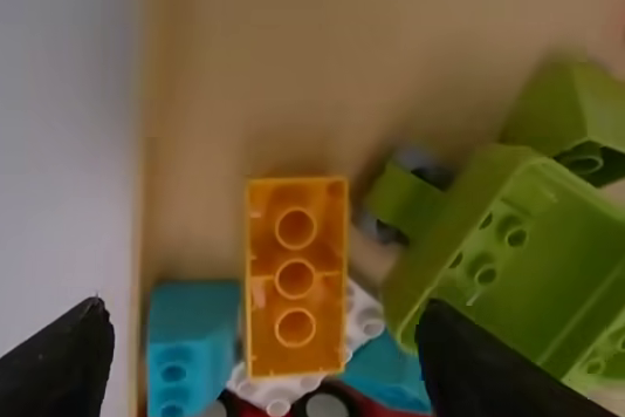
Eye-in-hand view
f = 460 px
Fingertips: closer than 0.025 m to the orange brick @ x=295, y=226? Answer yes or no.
No.
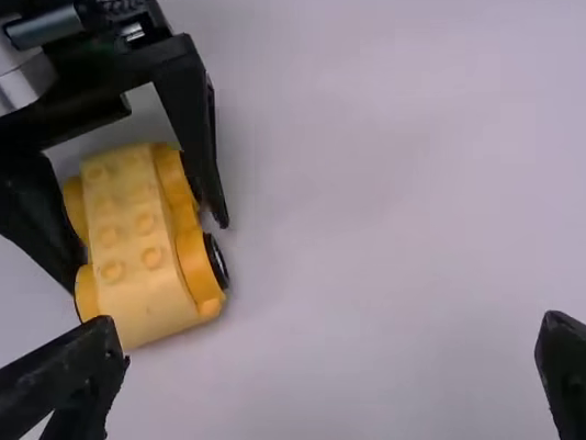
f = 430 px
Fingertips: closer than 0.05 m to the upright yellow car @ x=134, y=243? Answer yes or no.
No.
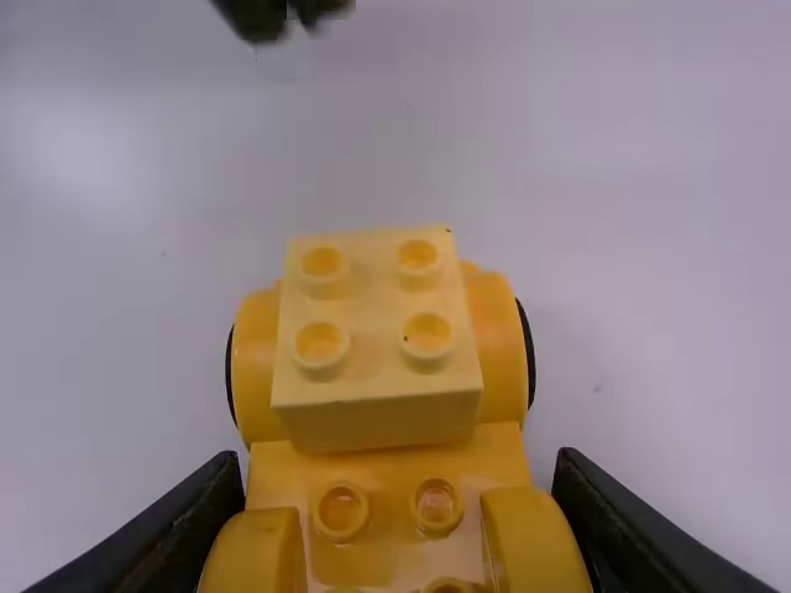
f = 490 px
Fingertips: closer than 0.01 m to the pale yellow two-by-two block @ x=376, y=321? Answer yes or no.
No.
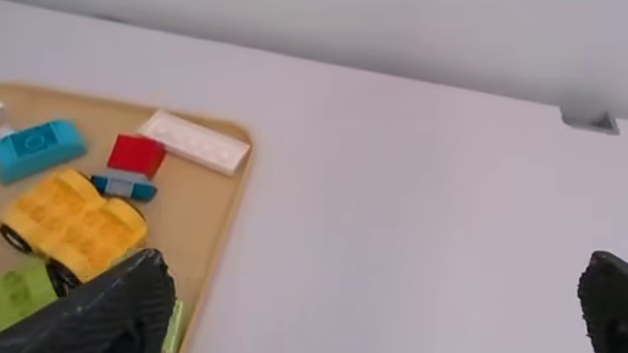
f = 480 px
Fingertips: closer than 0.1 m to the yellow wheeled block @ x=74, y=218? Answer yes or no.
No.
